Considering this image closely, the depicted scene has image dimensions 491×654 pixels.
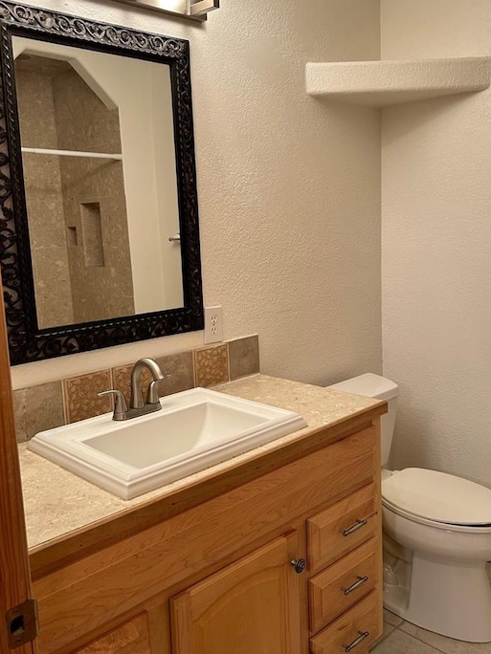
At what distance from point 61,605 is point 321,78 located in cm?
188

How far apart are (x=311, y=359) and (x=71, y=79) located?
1.30 metres

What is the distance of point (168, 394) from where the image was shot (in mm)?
1872

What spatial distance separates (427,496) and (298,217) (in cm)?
110

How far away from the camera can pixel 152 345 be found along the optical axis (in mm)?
1847

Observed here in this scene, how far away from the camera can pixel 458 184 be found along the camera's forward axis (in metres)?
2.32

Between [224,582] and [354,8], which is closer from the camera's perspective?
[224,582]

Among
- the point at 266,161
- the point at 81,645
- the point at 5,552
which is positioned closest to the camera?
the point at 5,552

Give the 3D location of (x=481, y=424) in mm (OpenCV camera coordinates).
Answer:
(944, 387, 2409)

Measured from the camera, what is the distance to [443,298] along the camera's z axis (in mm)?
2447

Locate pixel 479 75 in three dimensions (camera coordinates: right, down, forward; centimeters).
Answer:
(86, -93, 217)

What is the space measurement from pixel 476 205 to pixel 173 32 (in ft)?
4.18

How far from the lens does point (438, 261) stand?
2.43m

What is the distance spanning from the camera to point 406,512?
6.73 ft

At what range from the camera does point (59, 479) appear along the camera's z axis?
134 centimetres

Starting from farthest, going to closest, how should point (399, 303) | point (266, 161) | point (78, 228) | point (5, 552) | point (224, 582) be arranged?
point (399, 303), point (266, 161), point (78, 228), point (224, 582), point (5, 552)

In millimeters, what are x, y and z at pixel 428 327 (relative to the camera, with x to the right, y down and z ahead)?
(765, 1, 2517)

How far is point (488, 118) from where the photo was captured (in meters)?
2.20

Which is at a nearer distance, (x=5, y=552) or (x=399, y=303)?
(x=5, y=552)

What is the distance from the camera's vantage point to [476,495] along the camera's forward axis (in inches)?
83.3

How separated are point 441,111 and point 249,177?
34.4 inches

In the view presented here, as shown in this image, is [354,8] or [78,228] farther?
[354,8]

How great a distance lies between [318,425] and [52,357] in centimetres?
73
